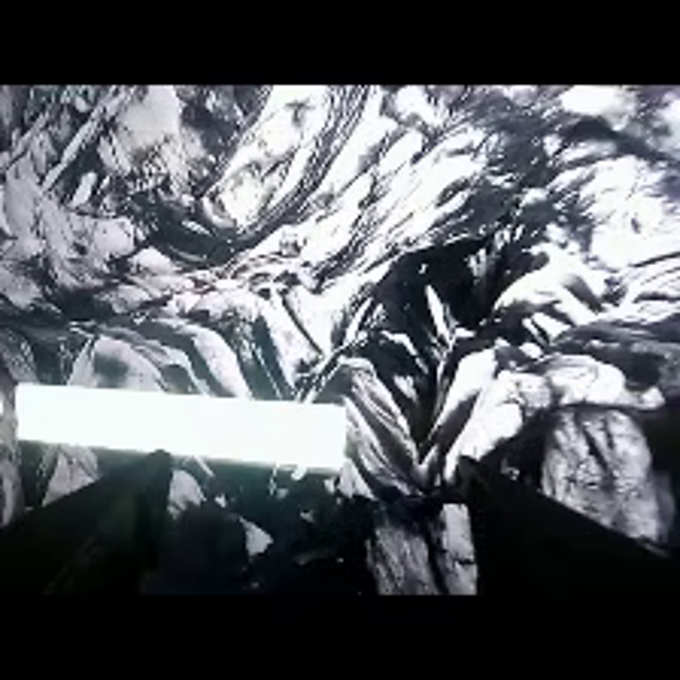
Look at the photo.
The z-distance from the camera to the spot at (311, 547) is 44.1 cm.
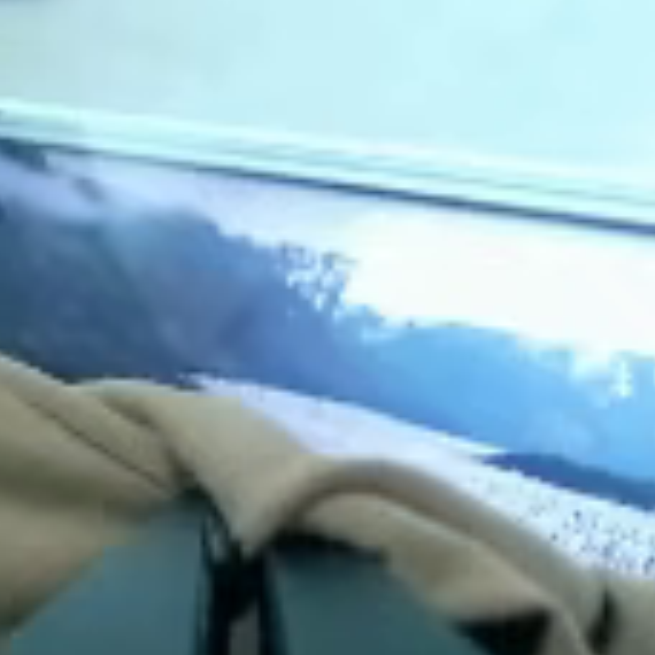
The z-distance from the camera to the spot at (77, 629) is 11.6 cm.
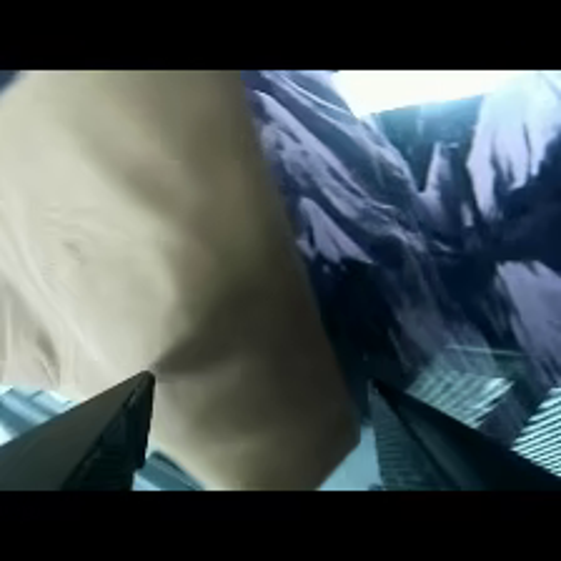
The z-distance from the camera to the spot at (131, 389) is 14.7 cm.
